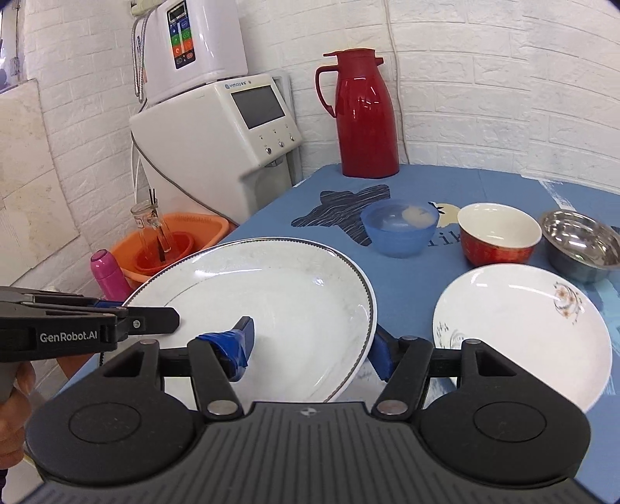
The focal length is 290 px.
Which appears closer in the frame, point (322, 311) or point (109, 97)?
point (322, 311)

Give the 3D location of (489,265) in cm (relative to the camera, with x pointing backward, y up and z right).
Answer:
(-26.9, -1.4, 19.3)

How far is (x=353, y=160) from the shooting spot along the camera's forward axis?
62.1 cm

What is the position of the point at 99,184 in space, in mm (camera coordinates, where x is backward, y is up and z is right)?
(-722, 217, -669)

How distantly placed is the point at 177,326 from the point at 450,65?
703 millimetres

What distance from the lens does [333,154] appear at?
0.759 metres

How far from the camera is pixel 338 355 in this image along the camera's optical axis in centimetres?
13.2

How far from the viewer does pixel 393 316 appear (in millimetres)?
272

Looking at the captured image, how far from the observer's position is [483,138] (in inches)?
21.89

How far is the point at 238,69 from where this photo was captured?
59.9 centimetres

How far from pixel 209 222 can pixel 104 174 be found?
16.66 inches

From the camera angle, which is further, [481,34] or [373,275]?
[481,34]

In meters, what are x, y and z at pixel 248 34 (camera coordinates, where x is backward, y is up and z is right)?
(-0.646, 0.627, -0.176)

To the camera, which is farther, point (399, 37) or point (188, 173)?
point (188, 173)

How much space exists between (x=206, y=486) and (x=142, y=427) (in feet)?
0.067

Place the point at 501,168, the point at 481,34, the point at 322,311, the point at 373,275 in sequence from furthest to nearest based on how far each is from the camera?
the point at 501,168 → the point at 481,34 → the point at 373,275 → the point at 322,311

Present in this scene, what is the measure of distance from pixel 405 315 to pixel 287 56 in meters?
0.716

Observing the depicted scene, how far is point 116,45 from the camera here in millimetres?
619

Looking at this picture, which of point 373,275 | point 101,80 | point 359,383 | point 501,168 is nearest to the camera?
point 359,383

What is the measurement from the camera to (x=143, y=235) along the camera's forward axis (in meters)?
0.660

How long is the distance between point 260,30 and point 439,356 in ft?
2.856

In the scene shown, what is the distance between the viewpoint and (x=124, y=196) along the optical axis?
0.812 m

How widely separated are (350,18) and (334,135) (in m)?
0.326
